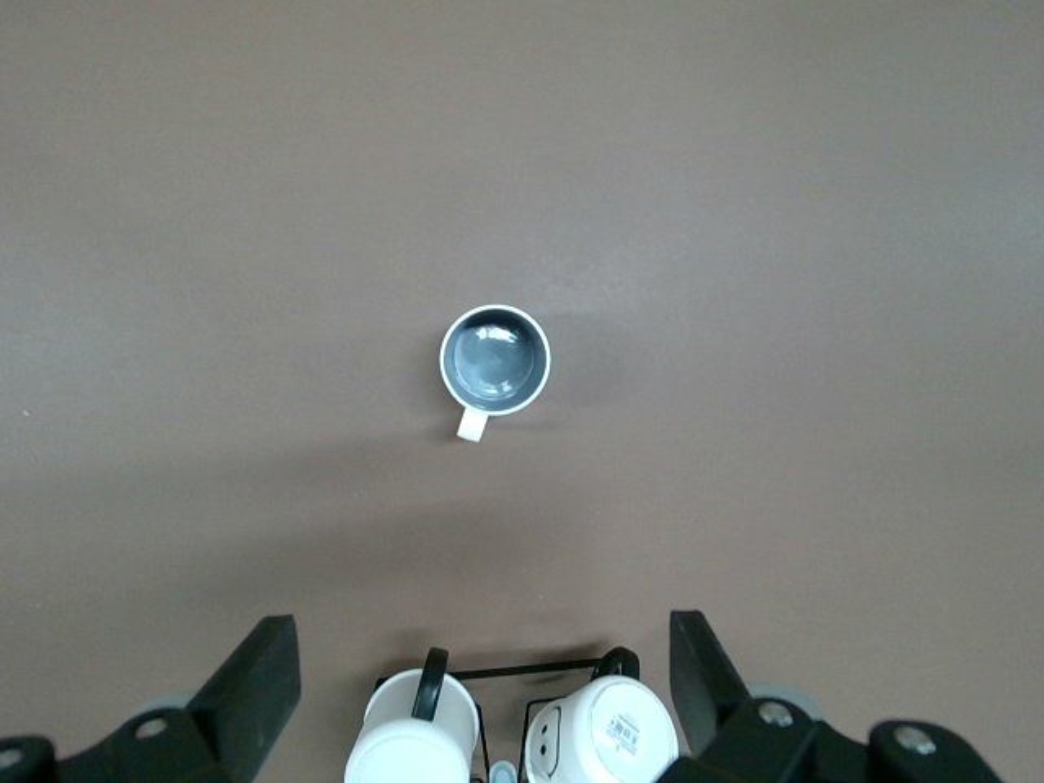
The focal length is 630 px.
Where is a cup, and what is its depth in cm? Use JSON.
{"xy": [418, 734], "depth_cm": 43.1}
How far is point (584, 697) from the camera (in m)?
0.46
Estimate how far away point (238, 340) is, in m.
0.56
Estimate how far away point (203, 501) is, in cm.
56.6
